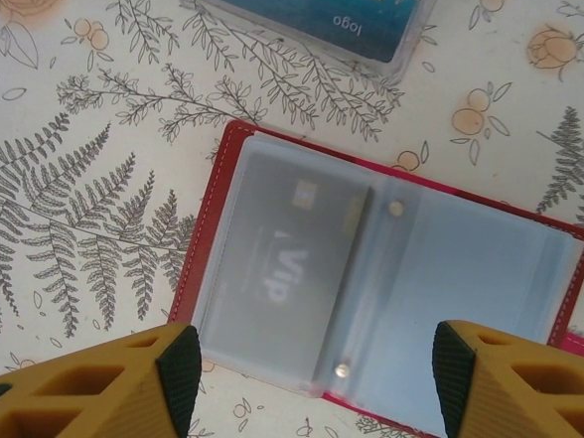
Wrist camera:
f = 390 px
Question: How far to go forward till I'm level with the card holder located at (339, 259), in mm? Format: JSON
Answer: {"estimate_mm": 65}

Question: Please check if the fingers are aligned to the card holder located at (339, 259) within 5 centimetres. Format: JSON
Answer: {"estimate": true}

